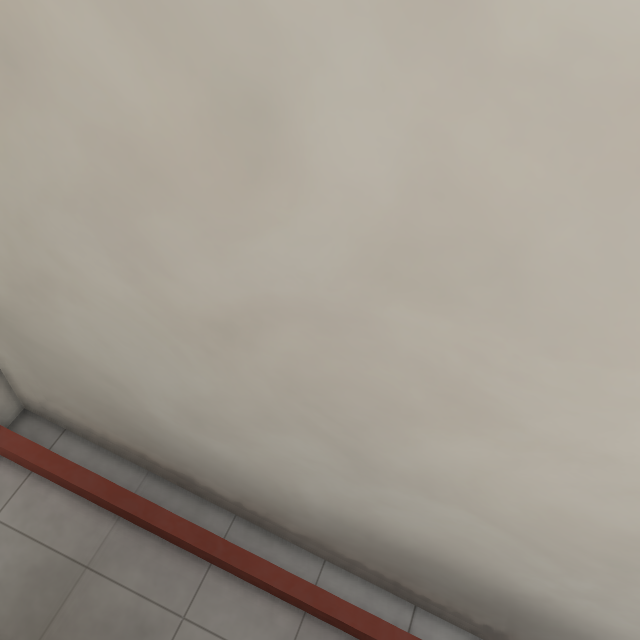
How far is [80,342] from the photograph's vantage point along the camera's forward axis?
1.083 meters

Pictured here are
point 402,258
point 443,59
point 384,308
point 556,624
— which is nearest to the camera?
point 443,59

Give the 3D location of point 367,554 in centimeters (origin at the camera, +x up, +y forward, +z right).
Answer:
(-61.7, 137.1, 12.5)

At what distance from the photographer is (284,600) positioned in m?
1.479

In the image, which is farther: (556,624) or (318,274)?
(556,624)

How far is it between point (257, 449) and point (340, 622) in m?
0.620

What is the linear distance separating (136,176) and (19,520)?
50.16 inches

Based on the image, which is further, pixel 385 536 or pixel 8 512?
pixel 8 512

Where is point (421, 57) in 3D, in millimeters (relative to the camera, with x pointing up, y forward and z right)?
(205, 406, 79)

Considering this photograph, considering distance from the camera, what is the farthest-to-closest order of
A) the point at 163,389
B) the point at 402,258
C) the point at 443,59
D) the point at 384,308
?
the point at 163,389 → the point at 384,308 → the point at 402,258 → the point at 443,59

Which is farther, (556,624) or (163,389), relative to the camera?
(556,624)

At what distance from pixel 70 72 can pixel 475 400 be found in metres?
0.622

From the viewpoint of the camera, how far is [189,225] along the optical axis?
66.6 cm

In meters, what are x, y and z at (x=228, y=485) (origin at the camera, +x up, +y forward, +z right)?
(-0.446, 1.404, -0.247)

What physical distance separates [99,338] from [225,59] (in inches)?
28.06

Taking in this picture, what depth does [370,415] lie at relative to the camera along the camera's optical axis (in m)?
0.838

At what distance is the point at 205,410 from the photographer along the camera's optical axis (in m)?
1.088

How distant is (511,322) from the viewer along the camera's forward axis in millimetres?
572

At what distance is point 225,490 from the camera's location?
1.448 meters

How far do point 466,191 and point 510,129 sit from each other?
2.74 inches

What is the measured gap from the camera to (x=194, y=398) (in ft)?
3.492

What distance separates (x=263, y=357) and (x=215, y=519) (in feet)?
3.089

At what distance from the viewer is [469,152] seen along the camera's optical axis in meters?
0.448
